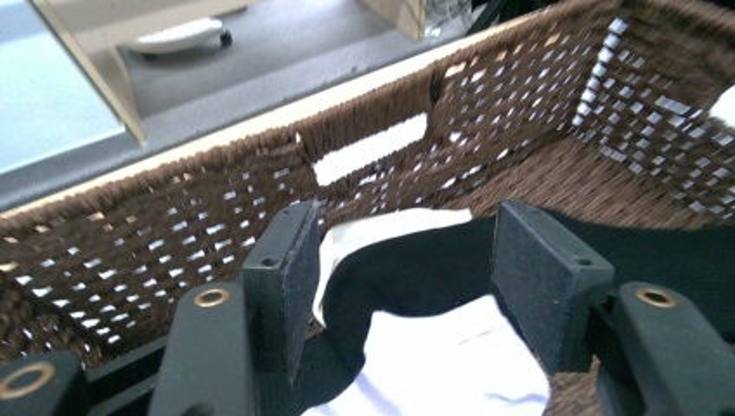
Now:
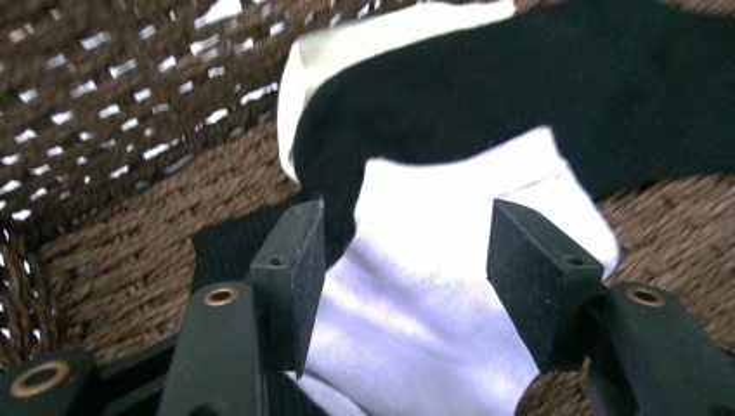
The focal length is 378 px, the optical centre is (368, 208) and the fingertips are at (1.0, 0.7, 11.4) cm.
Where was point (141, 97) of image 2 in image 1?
[202, 271]
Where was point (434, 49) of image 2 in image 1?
[420, 239]
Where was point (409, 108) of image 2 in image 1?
[402, 277]
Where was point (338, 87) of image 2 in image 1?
[356, 260]
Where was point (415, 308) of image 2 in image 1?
out of view
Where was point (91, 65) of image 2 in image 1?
[175, 243]
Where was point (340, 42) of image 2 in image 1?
[358, 230]
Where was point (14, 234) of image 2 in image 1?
[94, 346]
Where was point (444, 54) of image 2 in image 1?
[426, 243]
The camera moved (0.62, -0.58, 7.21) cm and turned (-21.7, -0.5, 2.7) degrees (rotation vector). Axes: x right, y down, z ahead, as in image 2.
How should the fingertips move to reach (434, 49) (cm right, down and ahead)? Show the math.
Match in image 1: (420, 239)
Lens distortion: small
Without the rotation = (420, 239) rotated by (21.7, 0.5, -2.7) degrees = (424, 90)
Shift in y = 90 - 49 = 41 px
Pixels from centre = 90 - 208 = -118 px
Depth = (focal length × move down - pixels from centre × move ahead) / shift = (378 × (-0.58) - (-118) × 7.21) / 41 = (-219.24 - (-850.78)) / 41 = 631.54 / 41 = 15.4 cm
Right of the camera = (x - centre x) × depth / focal length = (434 - 368) × 15.4 / 378 = 2.7 cm
Down from the camera = (y - centre y) × depth / focal length = (49 - 208) × 15.4 / 378 = -6.5 cm
Offset = (right, down, depth) - fingertips = (2.7, -6.5, 15.4) - (1.0, 0.7, 11.4) = (1.7, -7.2, 4.0) cm
Would closing now pinch that exact spot? no
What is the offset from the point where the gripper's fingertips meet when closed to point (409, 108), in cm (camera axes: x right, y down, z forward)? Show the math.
Match in image 1: (402, 277)
Lens distortion: small
Without the rotation = (402, 277) rotated by (21.7, 0.5, -2.7) degrees = (405, 130)
Shift in y = 130 - 108 = 22 px
Pixels from centre = 130 - 208 = -78 px
Depth = (focal length × move down - pixels from centre × move ahead) / shift = (378 × (-0.58) - (-78) × 7.21) / 22 = (-219.24 - (-562.38)) / 22 = 343.14 / 22 = 15.6 cm
Right of the camera = (x - centre x) × depth / focal length = (409 - 368) × 15.6 / 378 = 1.7 cm
Down from the camera = (y - centre y) × depth / focal length = (108 - 208) × 15.6 / 378 = -4.1 cm
Offset = (right, down, depth) - fingertips = (1.7, -4.1, 15.6) - (1.0, 0.7, 11.4) = (0.7, -4.8, 4.2) cm
Would closing now pinch that exact spot? no
